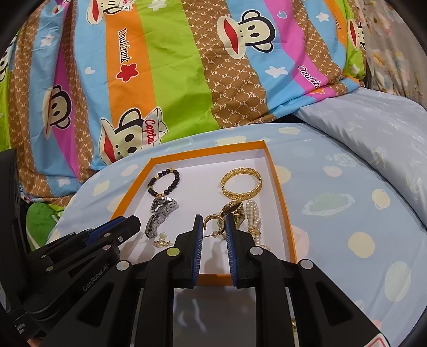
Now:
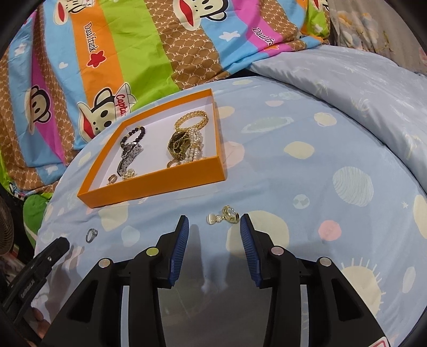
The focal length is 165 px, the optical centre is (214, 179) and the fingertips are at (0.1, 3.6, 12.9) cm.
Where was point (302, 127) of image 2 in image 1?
[362, 211]
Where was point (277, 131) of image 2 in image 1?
[340, 215]
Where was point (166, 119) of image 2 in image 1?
[206, 168]
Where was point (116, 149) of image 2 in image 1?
[143, 191]
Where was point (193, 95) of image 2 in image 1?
[243, 144]
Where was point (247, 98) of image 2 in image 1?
[301, 157]
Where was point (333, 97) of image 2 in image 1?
[390, 172]
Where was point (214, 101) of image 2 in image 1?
[271, 160]
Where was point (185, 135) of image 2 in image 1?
[239, 208]
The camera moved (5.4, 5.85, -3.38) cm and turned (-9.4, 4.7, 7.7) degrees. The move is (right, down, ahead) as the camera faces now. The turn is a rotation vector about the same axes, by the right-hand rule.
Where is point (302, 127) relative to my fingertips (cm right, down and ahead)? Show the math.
Same point in image 1: (362, 211)
Lens distortion: too large to triangulate
Depth by eye ≈ 18.5 cm
Right of the camera ≈ 11.3 cm
Down from the camera ≈ -6.8 cm
Offset = (right, down, depth) - fingertips = (11.3, -6.8, 18.5) - (0.1, 3.6, 12.9) = (11.2, -10.4, 5.6) cm
Would closing now pinch that exact spot? no
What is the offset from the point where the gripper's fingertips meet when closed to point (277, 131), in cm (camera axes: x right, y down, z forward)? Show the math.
Same point in image 1: (340, 215)
Lens distortion: too large to triangulate
Depth by eye ≈ 19.2 cm
Right of the camera ≈ 7.9 cm
Down from the camera ≈ -6.1 cm
Offset = (right, down, depth) - fingertips = (7.9, -6.1, 19.2) - (0.1, 3.6, 12.9) = (7.8, -9.7, 6.3) cm
Would closing now pinch that exact spot? no
